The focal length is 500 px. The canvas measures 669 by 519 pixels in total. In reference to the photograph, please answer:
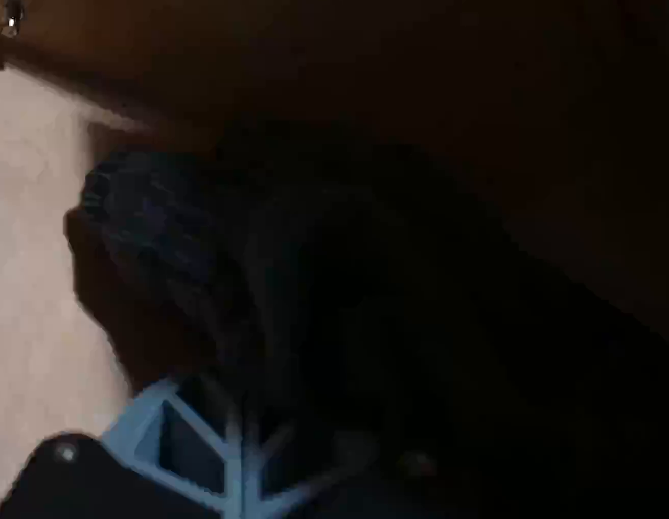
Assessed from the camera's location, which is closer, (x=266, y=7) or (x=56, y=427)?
(x=56, y=427)

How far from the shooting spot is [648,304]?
284 millimetres

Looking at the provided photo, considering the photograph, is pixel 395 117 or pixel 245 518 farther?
pixel 395 117

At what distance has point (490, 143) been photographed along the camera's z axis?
26.4cm

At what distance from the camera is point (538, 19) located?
7.66 inches

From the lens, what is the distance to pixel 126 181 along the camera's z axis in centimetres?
10.0

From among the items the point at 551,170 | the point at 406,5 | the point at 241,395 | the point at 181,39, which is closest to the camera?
the point at 241,395

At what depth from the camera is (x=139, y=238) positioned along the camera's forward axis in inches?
3.70

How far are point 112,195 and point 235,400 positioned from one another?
5.0 centimetres

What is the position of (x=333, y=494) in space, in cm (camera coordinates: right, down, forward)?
(0.0, 3.2, 6.8)

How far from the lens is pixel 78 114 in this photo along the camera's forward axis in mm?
126

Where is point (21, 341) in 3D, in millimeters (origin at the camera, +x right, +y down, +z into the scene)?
(-58, 16, 85)

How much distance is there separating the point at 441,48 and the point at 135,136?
122mm

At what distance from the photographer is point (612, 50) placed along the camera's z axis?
222mm

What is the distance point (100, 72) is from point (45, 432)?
0.111 metres

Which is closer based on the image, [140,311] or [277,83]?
[140,311]

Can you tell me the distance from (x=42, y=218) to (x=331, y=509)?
0.277ft

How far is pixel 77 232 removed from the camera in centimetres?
10.6

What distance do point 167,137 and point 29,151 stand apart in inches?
2.11

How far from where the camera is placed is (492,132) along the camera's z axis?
25.5cm

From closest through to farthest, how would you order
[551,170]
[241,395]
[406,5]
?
[241,395] → [406,5] → [551,170]

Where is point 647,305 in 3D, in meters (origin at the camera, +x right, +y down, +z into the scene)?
(0.175, 0.027, 0.285)
